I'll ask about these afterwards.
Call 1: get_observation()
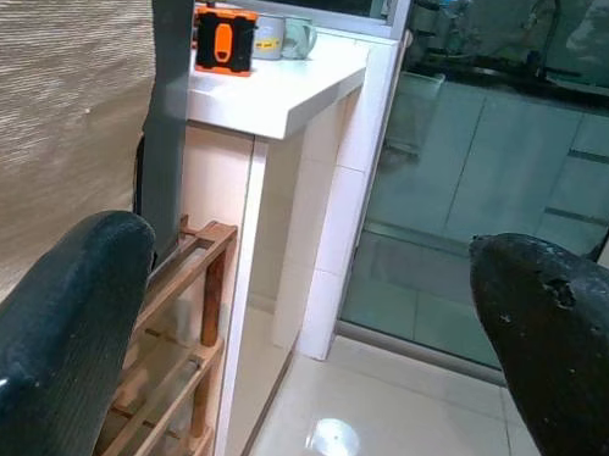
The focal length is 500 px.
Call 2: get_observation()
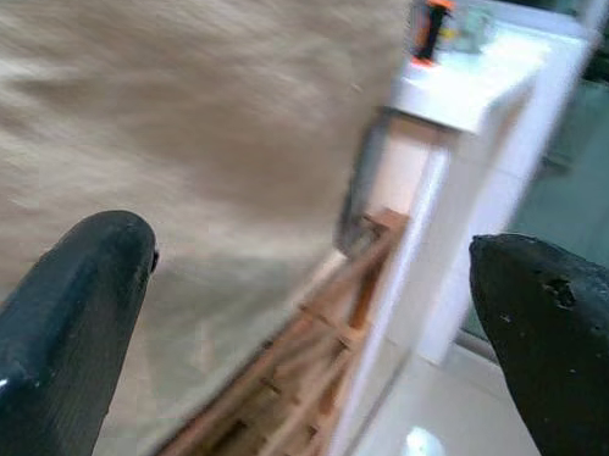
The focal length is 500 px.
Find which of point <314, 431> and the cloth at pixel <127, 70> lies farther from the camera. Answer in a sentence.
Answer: Point <314, 431> is further away.
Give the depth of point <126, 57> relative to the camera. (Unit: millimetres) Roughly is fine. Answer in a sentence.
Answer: The depth is 170 mm.
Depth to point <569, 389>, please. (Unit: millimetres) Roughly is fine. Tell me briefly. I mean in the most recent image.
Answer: Roughly 76 mm from the viewpoint.
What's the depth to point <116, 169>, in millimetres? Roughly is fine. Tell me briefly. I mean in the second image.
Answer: Looks like 190 mm.
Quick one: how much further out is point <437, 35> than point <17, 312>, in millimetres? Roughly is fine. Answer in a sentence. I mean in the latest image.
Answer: Depth difference is 647 mm.
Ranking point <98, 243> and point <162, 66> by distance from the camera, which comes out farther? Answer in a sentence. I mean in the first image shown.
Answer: Point <162, 66> is deeper.
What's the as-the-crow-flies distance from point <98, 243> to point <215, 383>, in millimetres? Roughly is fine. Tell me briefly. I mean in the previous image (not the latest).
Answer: approx 733 mm
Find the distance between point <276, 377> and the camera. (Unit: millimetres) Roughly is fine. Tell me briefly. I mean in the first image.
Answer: Approximately 1128 mm.
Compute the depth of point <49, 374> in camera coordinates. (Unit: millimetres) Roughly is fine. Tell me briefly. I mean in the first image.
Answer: 58 mm.
